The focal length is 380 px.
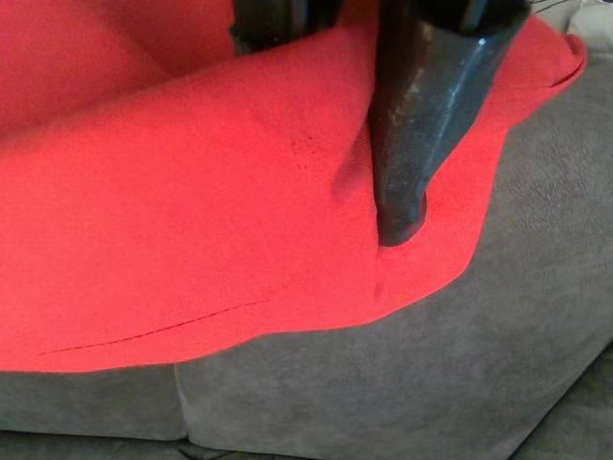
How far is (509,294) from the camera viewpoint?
350mm

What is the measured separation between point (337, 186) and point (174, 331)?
0.154 ft

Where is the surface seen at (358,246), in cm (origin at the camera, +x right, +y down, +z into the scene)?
(1.0, 0.3, 7.9)

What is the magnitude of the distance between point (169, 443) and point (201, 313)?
0.596m

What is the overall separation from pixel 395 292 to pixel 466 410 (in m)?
0.412

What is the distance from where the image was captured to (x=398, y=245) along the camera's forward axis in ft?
0.332

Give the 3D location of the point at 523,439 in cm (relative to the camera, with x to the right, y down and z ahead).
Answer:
(28.4, 27.4, 49.8)

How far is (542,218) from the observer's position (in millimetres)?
321

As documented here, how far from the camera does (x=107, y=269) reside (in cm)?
6.5

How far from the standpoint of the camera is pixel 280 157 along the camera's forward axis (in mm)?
58

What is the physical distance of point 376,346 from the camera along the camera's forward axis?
0.384 metres

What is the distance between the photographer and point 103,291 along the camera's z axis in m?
0.068

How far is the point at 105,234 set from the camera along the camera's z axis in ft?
0.198

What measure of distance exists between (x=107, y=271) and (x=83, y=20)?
57 mm

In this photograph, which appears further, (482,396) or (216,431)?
(216,431)

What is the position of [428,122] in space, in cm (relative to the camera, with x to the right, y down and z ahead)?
(1.7, -1.6, 5.5)

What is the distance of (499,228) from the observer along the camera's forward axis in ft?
1.063

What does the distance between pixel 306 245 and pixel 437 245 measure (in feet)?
0.182

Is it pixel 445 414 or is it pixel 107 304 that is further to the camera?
pixel 445 414

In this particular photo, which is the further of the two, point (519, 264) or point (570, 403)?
point (570, 403)

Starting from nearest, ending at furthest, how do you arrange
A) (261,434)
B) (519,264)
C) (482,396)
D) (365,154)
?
(365,154)
(519,264)
(482,396)
(261,434)

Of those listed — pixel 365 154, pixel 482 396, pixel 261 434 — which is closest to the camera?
pixel 365 154

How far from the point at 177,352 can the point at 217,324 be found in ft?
0.039
